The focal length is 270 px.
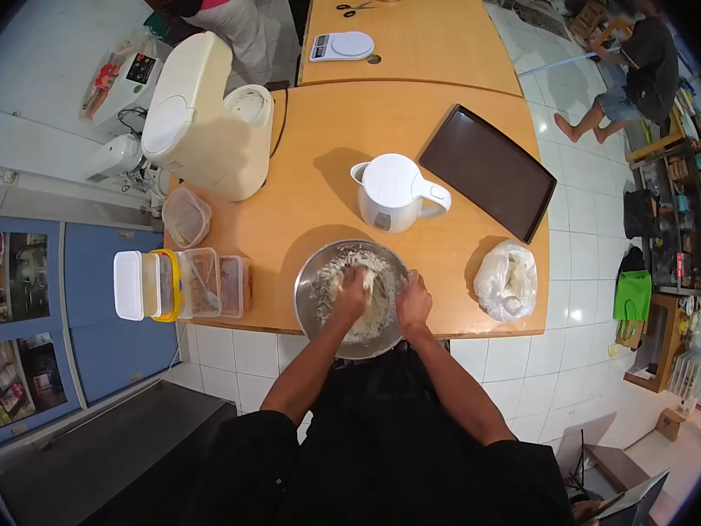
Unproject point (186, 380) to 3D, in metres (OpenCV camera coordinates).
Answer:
(-1.155, 0.829, 1.519)

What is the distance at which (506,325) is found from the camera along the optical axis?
63.0 centimetres

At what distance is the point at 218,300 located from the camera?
0.594 metres

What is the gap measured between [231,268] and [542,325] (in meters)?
0.869

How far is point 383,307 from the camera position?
26.12 inches

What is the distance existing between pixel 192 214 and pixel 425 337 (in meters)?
0.682

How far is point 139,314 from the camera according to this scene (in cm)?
43.8

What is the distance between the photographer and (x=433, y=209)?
2.102 ft

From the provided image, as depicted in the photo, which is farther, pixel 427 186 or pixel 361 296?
pixel 361 296

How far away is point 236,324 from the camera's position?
67.6 cm

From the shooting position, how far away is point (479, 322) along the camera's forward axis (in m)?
0.635

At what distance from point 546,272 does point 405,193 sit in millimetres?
504

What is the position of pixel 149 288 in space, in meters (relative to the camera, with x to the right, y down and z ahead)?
(-0.468, 0.054, 0.501)

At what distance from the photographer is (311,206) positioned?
683 millimetres

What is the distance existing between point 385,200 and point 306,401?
1.227 feet

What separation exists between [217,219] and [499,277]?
76.5cm

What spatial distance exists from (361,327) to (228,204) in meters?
0.505

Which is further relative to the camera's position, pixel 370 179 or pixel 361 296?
pixel 361 296

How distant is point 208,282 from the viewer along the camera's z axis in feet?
2.000

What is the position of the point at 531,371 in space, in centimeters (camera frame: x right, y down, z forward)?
(109.7, 63.7, 125.7)
